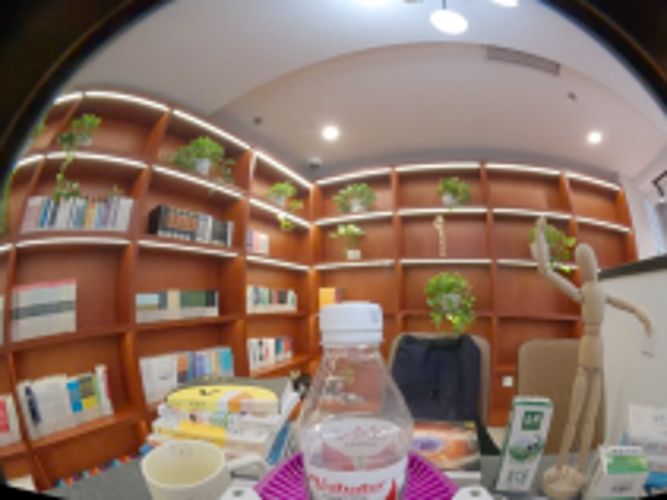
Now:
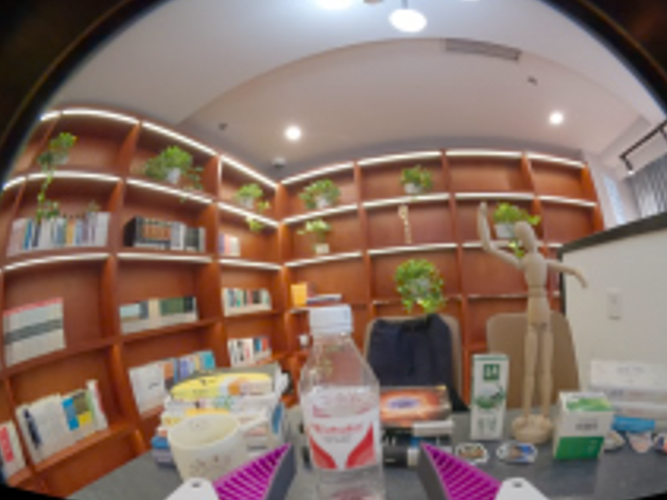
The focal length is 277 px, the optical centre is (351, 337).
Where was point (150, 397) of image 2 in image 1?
[160, 387]
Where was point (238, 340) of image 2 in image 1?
[259, 339]
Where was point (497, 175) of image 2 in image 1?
[536, 192]
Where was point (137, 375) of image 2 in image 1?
[148, 365]
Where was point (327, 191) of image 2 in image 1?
[362, 195]
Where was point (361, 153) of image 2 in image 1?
[400, 159]
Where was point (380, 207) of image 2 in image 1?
[416, 216]
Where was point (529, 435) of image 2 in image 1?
[559, 491]
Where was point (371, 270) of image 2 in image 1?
[402, 280]
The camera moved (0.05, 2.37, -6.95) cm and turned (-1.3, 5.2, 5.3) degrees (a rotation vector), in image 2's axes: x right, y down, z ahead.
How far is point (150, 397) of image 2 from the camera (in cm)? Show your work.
Same point in image 1: (160, 387)
Lens distortion: too large to triangulate
Depth ~ 121.4 cm
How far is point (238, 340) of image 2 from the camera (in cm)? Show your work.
Same point in image 1: (259, 339)
Lens distortion: too large to triangulate
Depth ~ 211.9 cm
